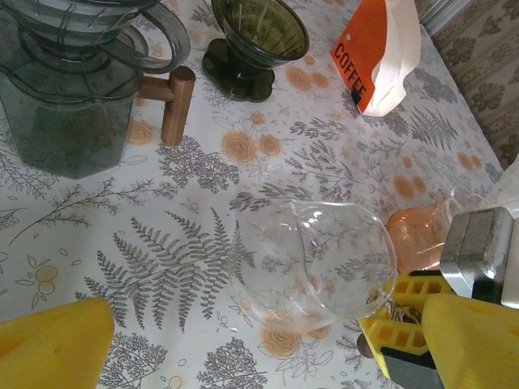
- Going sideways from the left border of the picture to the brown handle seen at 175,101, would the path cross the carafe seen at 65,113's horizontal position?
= yes
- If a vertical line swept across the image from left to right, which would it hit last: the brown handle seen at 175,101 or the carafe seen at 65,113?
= the brown handle
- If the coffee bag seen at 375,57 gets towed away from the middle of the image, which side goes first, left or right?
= right
